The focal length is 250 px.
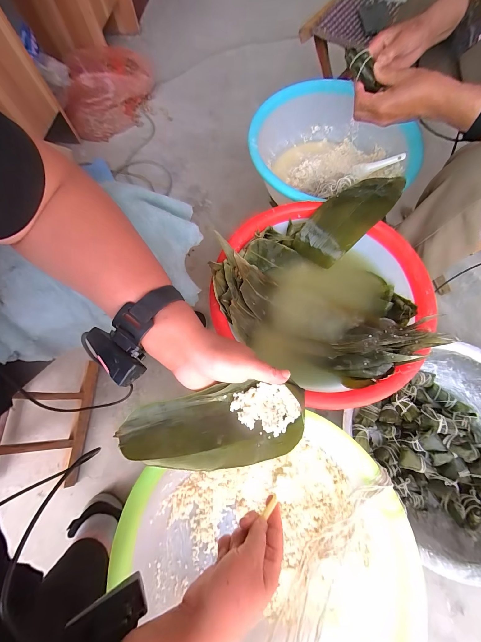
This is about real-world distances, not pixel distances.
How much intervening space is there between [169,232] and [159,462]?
0.30m

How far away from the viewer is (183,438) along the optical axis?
0.28m

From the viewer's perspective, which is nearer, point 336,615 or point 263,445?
point 263,445

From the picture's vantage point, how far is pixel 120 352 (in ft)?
0.87

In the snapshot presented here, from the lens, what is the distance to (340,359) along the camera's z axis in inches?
16.83

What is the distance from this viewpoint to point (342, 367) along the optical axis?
0.42m

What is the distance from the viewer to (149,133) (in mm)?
1125

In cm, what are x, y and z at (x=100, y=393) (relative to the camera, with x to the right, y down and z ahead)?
(-40.8, 21.0, 72.1)

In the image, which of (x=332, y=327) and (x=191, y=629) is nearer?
(x=191, y=629)

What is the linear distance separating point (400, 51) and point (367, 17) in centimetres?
55.5

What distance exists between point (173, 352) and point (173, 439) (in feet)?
0.34

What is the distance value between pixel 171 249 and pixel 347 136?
58.5cm

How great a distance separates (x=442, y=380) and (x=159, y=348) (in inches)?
29.77

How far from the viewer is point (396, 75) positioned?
14.66 inches

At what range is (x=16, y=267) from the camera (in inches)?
11.71

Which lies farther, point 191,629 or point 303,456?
point 303,456

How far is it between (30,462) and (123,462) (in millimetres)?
262

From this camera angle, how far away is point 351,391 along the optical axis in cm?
37.4

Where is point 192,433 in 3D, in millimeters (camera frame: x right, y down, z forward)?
(-56, 131, 288)

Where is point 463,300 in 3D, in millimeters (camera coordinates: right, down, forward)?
(685, -64, 758)

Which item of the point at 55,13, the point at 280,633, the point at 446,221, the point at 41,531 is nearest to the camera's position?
the point at 280,633

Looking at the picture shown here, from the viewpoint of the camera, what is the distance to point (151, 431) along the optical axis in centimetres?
28.5

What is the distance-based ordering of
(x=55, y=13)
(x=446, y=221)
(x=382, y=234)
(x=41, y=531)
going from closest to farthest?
(x=446, y=221) → (x=382, y=234) → (x=41, y=531) → (x=55, y=13)
